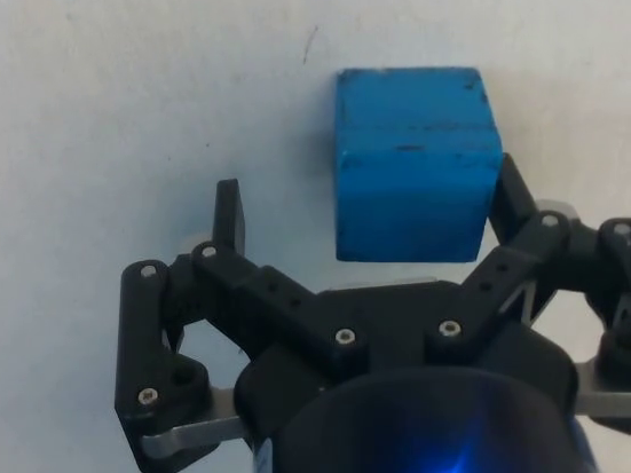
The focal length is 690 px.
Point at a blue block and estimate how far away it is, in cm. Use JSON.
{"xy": [418, 142], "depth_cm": 21.9}
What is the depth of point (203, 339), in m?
0.369
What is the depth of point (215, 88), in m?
0.258
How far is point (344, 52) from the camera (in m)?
0.246
